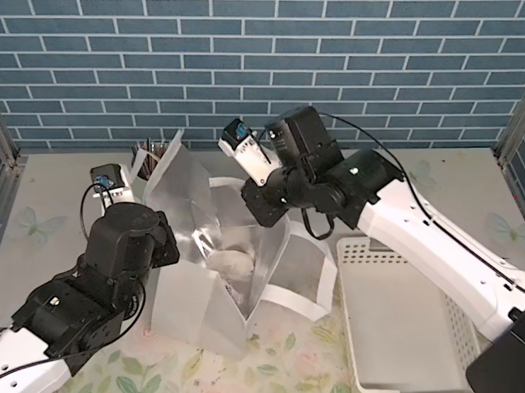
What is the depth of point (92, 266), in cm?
53.3
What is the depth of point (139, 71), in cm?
110.4
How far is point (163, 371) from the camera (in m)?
0.898
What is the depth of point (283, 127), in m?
0.623
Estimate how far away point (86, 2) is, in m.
0.982
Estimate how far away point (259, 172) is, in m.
0.722
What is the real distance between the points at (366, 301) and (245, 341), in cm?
22.3
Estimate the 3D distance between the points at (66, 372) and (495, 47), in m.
1.013
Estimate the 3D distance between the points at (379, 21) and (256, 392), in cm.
72.8
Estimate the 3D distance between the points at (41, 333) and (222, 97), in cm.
76.8
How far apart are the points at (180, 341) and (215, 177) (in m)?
0.324
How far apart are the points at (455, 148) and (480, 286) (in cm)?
85.4
